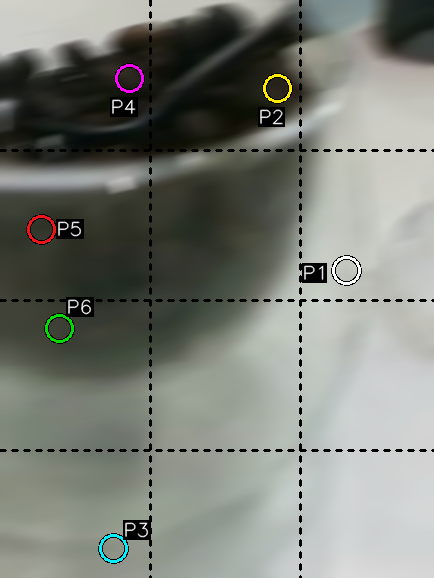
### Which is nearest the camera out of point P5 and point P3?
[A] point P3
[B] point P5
B

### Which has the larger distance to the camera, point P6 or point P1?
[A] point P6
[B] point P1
B

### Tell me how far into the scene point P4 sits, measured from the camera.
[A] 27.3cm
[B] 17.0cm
B

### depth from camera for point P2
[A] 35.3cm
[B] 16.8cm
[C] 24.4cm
B

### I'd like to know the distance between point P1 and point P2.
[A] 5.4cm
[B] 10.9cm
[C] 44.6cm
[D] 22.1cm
B

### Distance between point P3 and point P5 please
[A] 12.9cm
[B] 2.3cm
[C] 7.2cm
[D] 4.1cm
C

